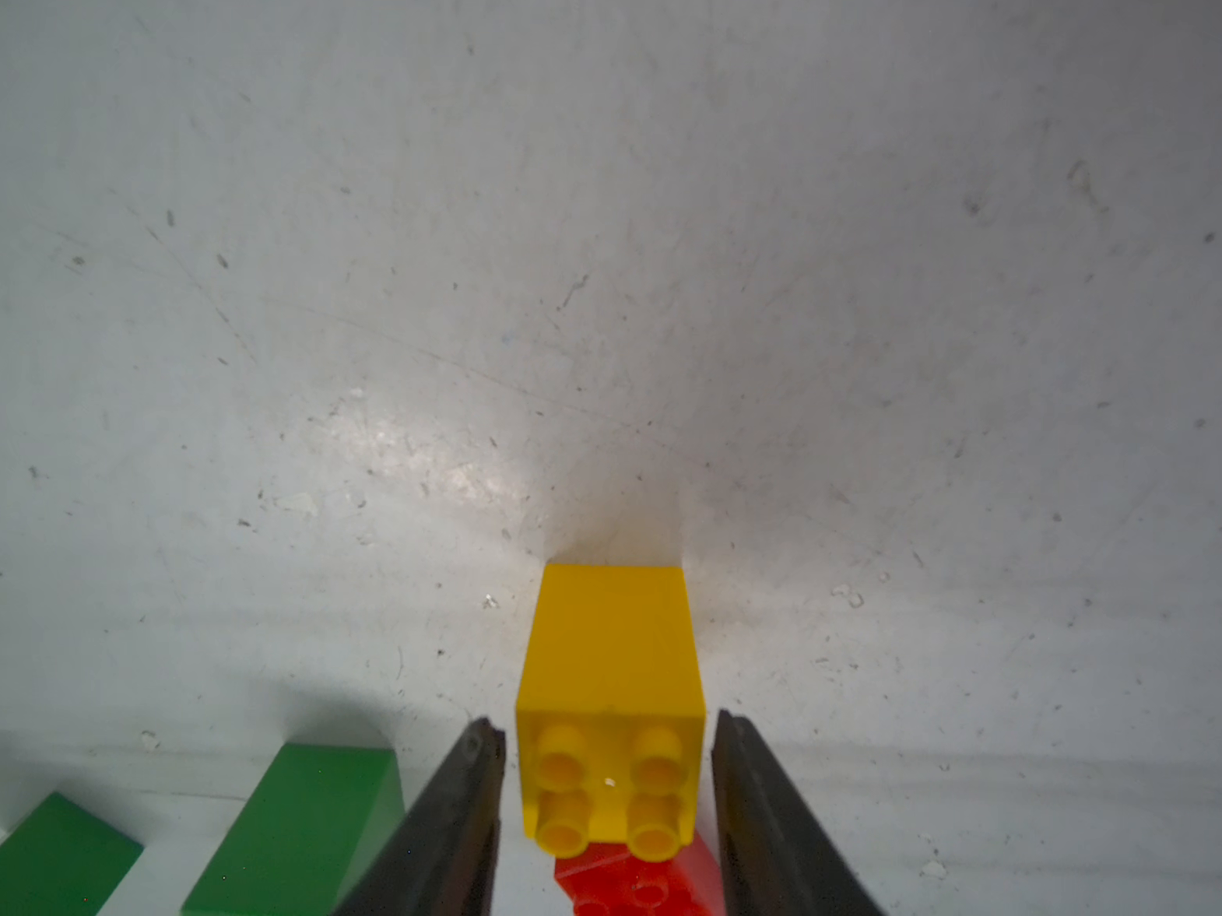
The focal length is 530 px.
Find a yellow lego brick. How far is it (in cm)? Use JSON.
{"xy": [611, 713], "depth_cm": 8.8}
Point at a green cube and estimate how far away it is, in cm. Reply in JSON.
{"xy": [321, 816], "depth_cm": 13.4}
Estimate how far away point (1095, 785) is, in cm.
14.5
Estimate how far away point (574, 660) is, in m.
0.098
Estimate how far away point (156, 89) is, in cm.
8.7
